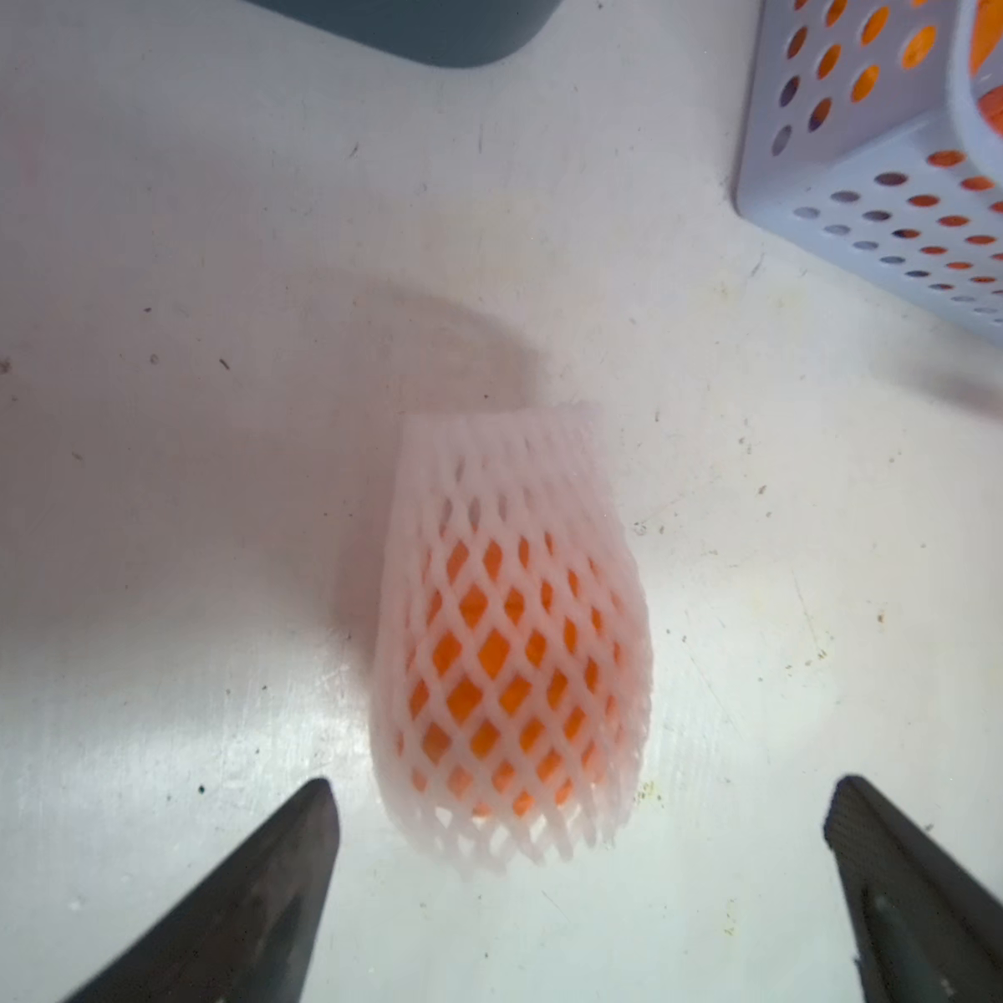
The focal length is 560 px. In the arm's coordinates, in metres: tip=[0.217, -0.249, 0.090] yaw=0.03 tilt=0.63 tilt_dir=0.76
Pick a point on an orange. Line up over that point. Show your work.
Orange: at (491, 695)
Spot straight below the gripper: (538, 759)
Gap right in the image ≈ -0.009 m
Gap up in the image ≈ 0.013 m
Image right, in the arm's axes = (cos(yaw), sin(yaw)) = (cos(0.03), sin(0.03)) = (1.000, 0.030)
Image up, in the arm's axes = (-sin(yaw), cos(yaw)) = (-0.030, 1.000)
Move = gap right × image right + gap up × image up = -0.009 × (1.000, 0.030) + 0.013 × (-0.030, 1.000) = (-0.009, 0.013) m
New position = tip + move = (0.217, -0.249) + (-0.009, 0.013) = (0.208, -0.236) m
Distance to move = √((-0.009)² + 0.013²) = 0.016 m
Lined up to begin with (within 0.02 m)? 0.016 < 0.02, so yes
